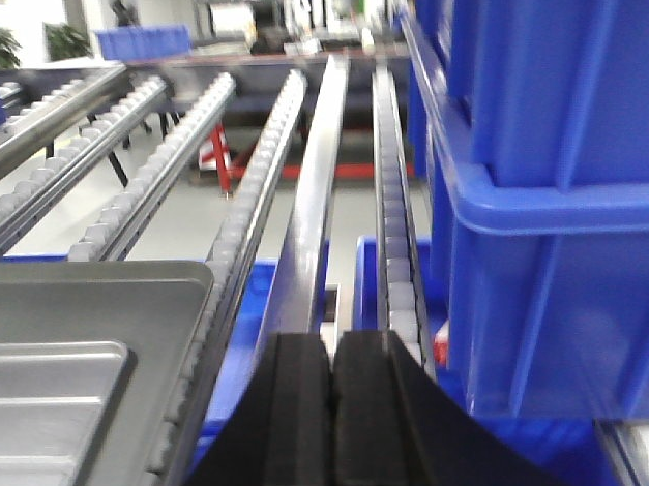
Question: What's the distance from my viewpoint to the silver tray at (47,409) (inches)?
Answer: 13.6

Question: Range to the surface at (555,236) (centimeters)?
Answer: 23.3

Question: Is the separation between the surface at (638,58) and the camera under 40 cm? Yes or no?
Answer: Yes

